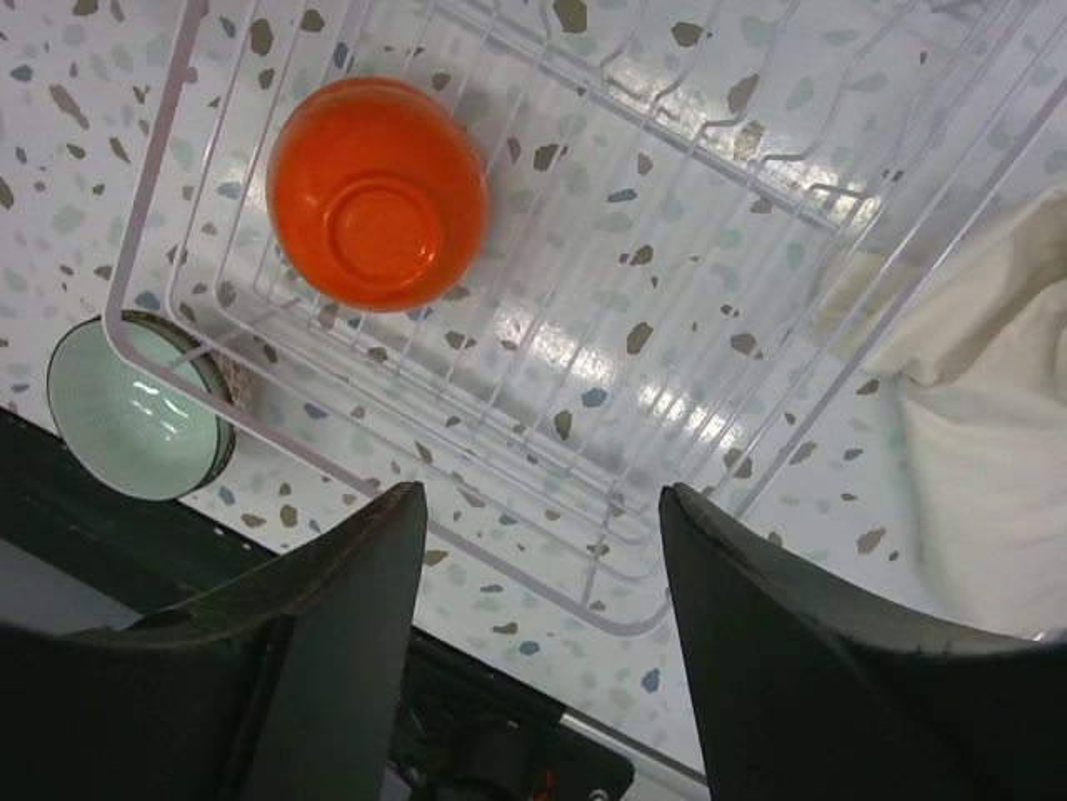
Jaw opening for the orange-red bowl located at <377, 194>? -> 107 mm
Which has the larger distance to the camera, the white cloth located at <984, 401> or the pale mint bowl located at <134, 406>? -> the pale mint bowl
